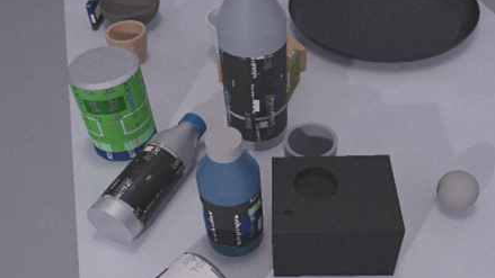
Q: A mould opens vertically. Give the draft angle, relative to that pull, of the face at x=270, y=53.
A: 0 deg.
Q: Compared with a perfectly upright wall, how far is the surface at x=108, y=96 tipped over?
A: 0 deg.
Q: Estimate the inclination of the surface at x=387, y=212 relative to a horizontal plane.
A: 0 deg.
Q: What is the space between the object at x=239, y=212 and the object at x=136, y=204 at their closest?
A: 5.0 cm.
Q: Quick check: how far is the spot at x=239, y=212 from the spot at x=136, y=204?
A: 10.7 cm.
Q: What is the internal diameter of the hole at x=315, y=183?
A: 4.0 cm.
